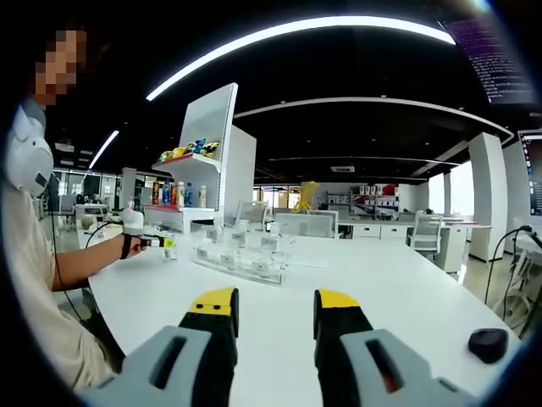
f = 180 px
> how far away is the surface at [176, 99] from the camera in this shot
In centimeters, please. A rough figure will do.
255 cm.
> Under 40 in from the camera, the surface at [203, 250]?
Yes.
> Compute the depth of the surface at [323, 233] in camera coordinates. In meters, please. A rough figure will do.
1.29 m.
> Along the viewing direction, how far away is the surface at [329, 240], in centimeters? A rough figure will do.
112 cm.
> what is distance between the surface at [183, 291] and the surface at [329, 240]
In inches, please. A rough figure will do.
38 in.
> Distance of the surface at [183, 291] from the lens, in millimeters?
339 mm.
